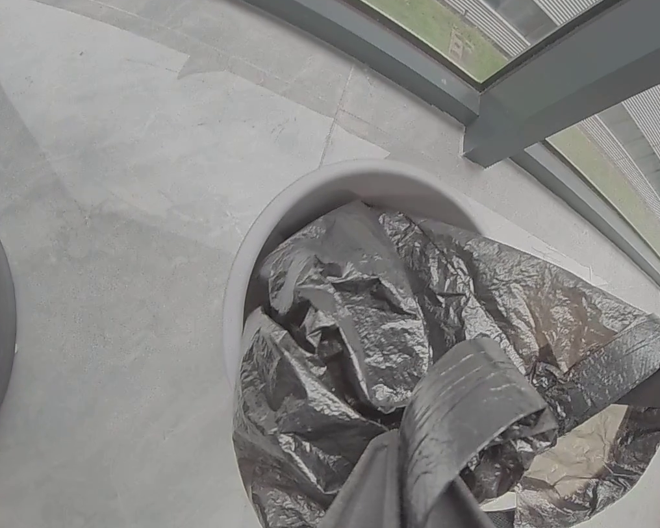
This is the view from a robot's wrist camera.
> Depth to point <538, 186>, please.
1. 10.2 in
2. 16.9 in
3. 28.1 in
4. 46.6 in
3. 28.1 in
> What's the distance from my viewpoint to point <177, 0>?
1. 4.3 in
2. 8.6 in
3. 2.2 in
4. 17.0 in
4. 17.0 in
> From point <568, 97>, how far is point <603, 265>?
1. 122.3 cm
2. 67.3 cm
2. 67.3 cm
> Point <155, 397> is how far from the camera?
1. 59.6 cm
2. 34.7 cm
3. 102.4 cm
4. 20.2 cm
2. 34.7 cm
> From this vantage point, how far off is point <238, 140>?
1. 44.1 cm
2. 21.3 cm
1. 44.1 cm
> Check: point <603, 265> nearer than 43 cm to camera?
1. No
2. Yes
1. No
